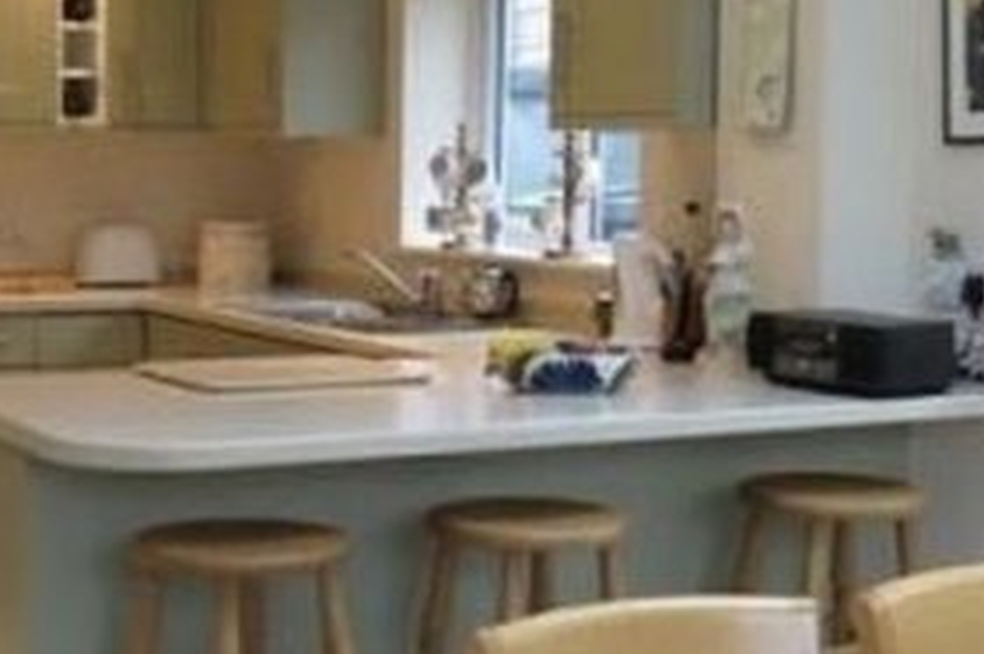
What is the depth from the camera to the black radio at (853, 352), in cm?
360.5
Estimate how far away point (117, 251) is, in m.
6.203
